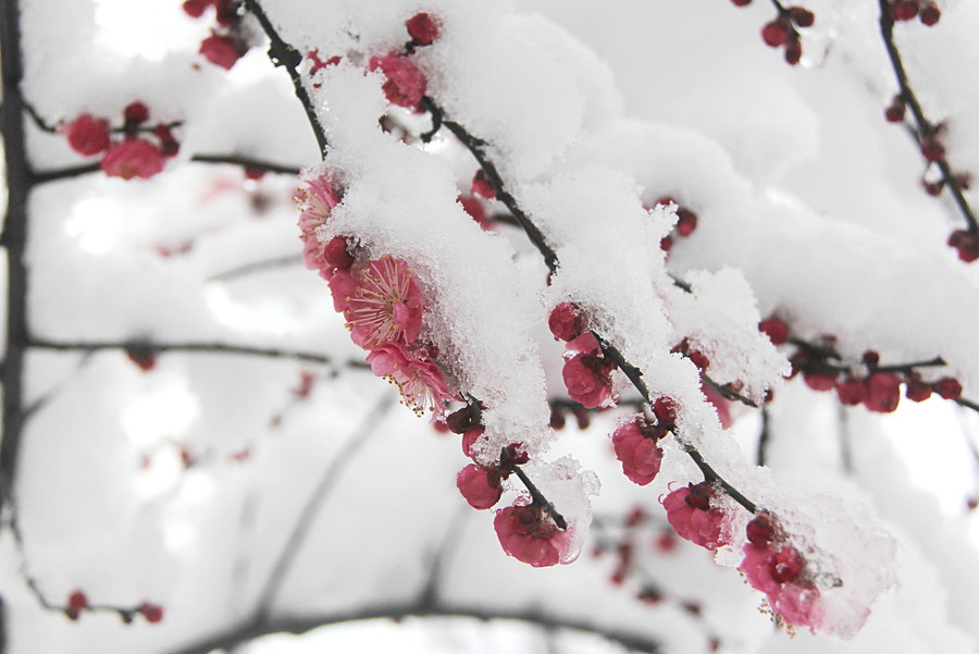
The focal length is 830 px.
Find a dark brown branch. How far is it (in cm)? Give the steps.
Location: (553, 267)
Opposite edges: (425, 97), (752, 511)
Size in pixels = sqrt((752 - 425)**2 + (511 - 97)**2) = 528 px
True size ~ 11.7 cm
Depth = focal length * true size / size in pixels = 830 * 11.7 / 528 = 18.4 cm
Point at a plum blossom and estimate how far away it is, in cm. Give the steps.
Location: (314, 220)
Opposite edges: (314, 176), (321, 276)
Size in pixels = sqrt((321 - 314)**2 + (276 - 176)**2) = 100 px
True size ~ 2.3 cm
Depth = focal length * true size / size in pixels = 830 * 2.3 / 100 = 19.1 cm
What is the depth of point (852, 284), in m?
0.267
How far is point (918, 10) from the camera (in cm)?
24.6
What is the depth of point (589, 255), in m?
0.184
